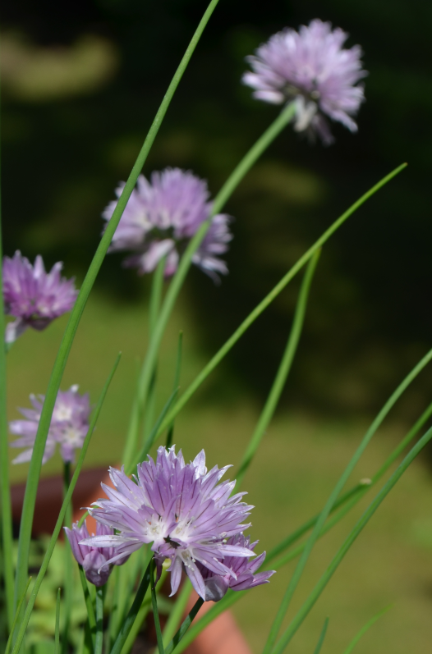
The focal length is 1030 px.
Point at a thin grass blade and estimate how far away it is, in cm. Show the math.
Position in the image: (282, 371)
Endpoints: (237, 487), (319, 249)
Span in the image = √((319 − 237)² + (487 − 249)²) = 252 px
Real span ≈ 7.0 cm
Depth = focal length × real span ÷ span in the image = 1030 × 7.0 ÷ 252 = 28.6 cm
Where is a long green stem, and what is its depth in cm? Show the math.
Position in the image: (194, 247)
Endpoints: (125, 461), (290, 104)
Span in the image = √((290 − 125)² + (461 − 104)²) = 393 px
Real span ≈ 11.7 cm
Depth = focal length × real span ÷ span in the image = 1030 × 11.7 ÷ 393 = 30.7 cm
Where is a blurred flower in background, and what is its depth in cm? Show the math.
Position in the image: (170, 224)
Endpoints: (109, 204), (229, 240)
Span in the image = √((229 − 109)² + (240 − 204)²) = 125 px
Real span ≈ 3.9 cm
Depth = focal length × real span ÷ span in the image = 1030 × 3.9 ÷ 125 = 32.1 cm
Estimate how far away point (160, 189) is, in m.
0.318
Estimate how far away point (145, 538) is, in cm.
20.8
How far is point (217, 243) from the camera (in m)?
0.329
